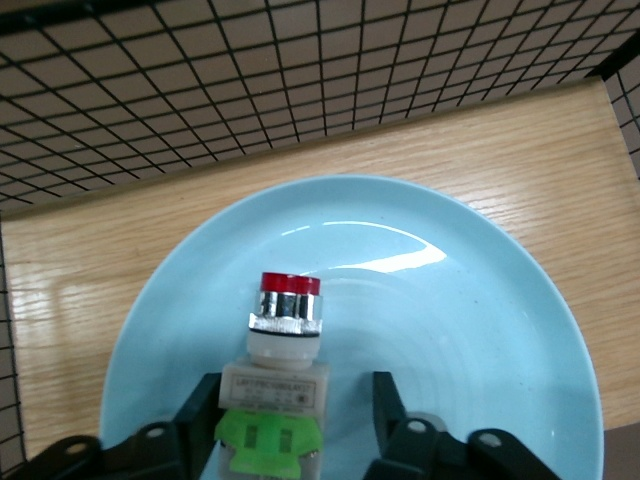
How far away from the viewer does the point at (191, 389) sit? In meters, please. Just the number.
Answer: 0.16
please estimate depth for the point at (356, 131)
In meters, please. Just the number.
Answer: 0.18
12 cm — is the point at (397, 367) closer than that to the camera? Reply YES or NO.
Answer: NO
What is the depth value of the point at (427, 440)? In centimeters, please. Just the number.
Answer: 11
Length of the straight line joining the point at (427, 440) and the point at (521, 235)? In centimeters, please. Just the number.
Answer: 11
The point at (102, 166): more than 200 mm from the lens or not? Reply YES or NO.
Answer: YES
